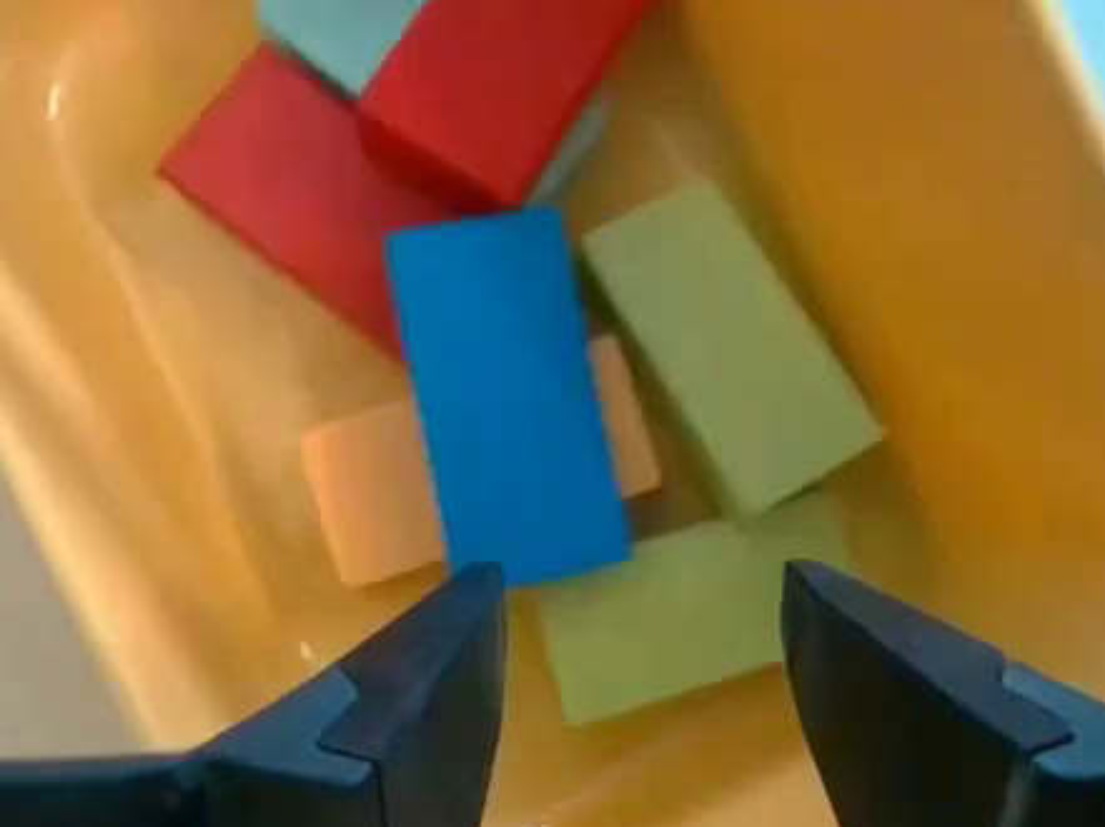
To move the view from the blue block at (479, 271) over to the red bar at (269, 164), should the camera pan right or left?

Left.

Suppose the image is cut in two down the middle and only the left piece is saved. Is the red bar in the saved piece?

Yes.

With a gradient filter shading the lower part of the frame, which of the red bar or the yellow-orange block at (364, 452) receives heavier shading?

The yellow-orange block.

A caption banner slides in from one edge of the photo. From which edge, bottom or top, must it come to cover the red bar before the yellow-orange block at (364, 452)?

Top.

